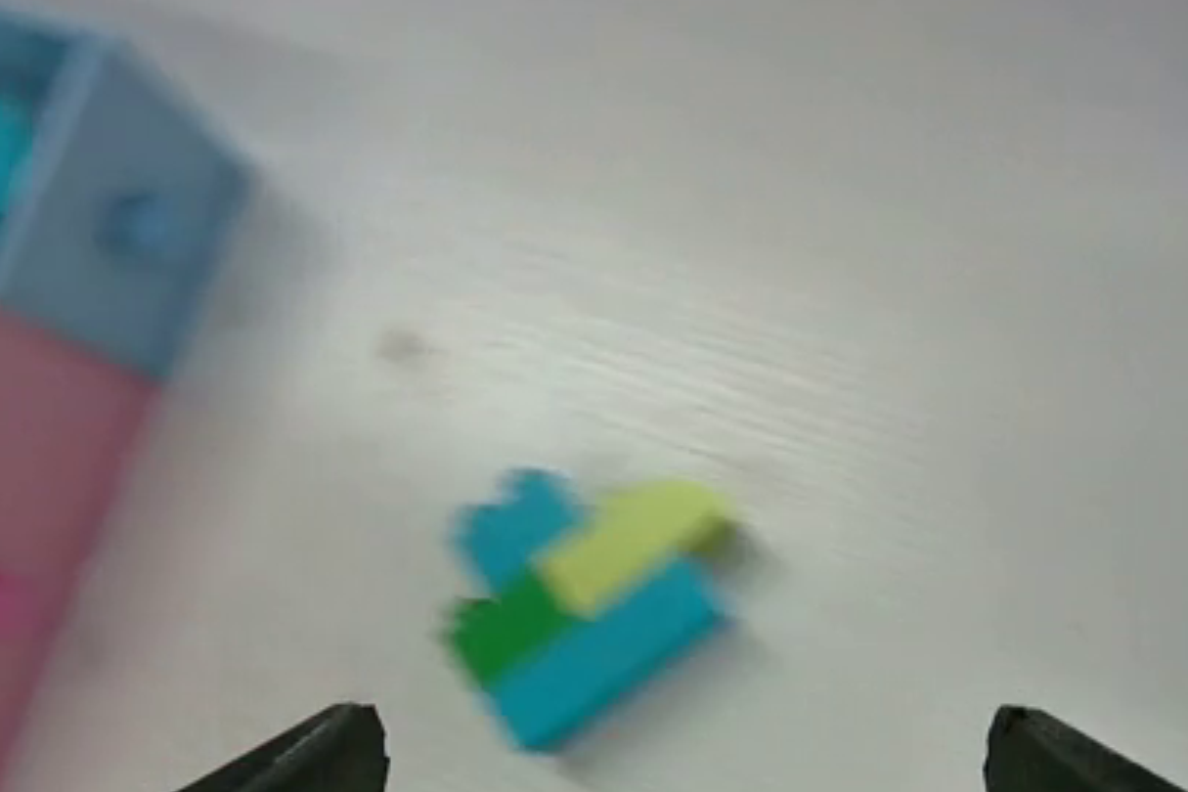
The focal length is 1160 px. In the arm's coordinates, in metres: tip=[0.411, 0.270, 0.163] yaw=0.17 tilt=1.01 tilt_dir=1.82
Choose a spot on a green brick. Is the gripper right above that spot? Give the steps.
Green brick: pixel (497, 632)
Going straight down, the gripper lands at: (767, 736)
Gap right in the image ≈ -0.066 m
Gap up in the image ≈ 0.025 m
Image right, in the arm's axes = (cos(yaw), sin(yaw)) = (cos(0.17), sin(0.17)) = (0.986, 0.169)
Image up, in the arm's axes = (-sin(yaw), cos(yaw)) = (-0.169, 0.986)
Move = gap right × image right + gap up × image up = -0.066 × (0.986, 0.169) + 0.025 × (-0.169, 0.986) = (-0.069, 0.013) m
Target = tip + move = (0.411, 0.270) + (-0.069, 0.013) = (0.342, 0.283) m
Length of the move = √((-0.069)² + 0.013²) = 0.070 m
Lined up (within 0.02 m)? 0.070 ≥ 0.02, so no
